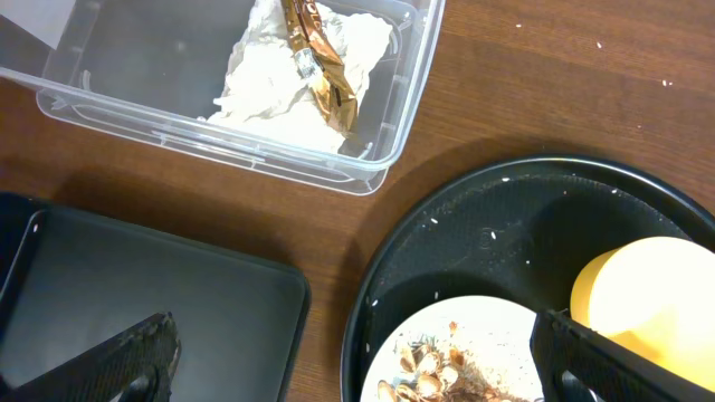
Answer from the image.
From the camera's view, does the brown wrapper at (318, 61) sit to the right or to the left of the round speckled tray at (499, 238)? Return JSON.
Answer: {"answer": "left"}
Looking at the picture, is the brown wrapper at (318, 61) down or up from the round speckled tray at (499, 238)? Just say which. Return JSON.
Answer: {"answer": "up"}
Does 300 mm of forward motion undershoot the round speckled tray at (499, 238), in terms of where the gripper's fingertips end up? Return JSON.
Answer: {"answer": false}
